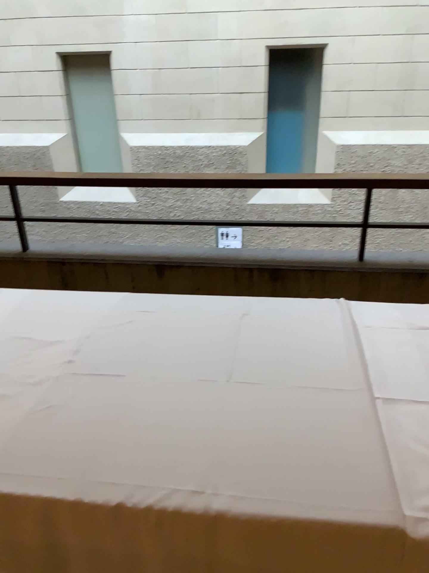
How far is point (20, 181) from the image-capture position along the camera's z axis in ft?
8.39

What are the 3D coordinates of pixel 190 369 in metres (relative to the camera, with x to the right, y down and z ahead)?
(-0.06, 0.24, 1.27)

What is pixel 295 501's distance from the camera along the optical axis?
2.92 ft

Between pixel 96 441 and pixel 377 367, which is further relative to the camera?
pixel 377 367

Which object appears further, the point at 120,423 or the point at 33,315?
the point at 33,315

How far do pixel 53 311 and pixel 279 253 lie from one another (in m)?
1.31

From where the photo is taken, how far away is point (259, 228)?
8.19 feet

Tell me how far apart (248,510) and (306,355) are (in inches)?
20.1

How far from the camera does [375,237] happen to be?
8.07 feet

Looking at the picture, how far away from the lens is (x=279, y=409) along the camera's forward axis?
111 cm

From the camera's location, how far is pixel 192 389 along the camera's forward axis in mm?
1193

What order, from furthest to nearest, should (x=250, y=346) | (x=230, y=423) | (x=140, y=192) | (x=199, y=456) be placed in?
(x=140, y=192) > (x=250, y=346) > (x=230, y=423) > (x=199, y=456)

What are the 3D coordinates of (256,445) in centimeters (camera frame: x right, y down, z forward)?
(9, 35, 102)

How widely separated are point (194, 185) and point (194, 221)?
19 centimetres

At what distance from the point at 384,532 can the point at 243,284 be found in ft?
5.33

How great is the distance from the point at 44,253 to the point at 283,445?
6.58 feet

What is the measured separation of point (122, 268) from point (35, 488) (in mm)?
1715

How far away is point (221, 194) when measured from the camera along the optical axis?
2479 millimetres

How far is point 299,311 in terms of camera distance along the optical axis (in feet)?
4.97

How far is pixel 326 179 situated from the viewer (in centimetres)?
237

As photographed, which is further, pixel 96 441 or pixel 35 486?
pixel 96 441

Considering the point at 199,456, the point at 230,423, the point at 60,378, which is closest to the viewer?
the point at 199,456

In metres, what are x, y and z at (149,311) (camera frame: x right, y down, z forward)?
(-0.21, 0.10, 1.56)
